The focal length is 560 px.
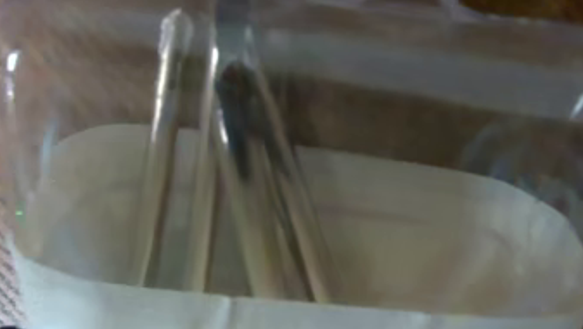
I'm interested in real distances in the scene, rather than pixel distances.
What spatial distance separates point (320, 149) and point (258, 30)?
0.020 metres

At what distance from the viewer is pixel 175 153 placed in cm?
8.2

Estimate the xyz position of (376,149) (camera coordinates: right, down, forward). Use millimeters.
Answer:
(12, -2, 85)

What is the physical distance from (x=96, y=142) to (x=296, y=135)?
0.102 ft

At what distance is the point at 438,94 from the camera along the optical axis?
81mm

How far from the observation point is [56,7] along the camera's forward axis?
81mm

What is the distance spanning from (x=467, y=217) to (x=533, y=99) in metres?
0.019

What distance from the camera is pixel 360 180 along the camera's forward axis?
0.274ft

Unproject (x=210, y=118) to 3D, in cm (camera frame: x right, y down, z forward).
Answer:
(-1.2, -0.7, 8.1)

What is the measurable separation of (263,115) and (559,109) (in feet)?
0.138

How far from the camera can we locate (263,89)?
0.081m

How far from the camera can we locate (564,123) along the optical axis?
8.3 cm

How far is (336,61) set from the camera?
3.13 inches

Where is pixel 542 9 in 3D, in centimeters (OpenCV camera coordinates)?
(3.4, -2.1, 7.9)

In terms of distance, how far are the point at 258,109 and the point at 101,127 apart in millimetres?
25

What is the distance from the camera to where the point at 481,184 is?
0.086m

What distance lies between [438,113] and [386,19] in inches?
0.61

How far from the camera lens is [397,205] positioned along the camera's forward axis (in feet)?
0.273
